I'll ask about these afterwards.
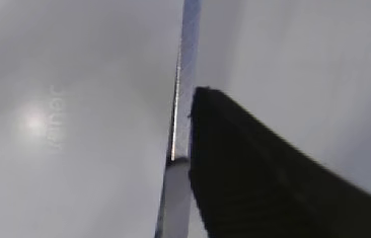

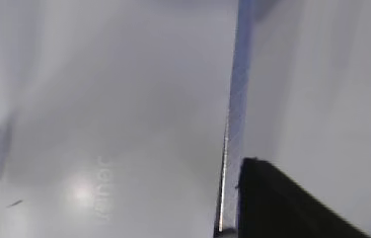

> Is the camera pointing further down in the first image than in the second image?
yes
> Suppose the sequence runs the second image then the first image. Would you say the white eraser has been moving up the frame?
yes
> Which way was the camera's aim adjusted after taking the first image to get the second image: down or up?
up
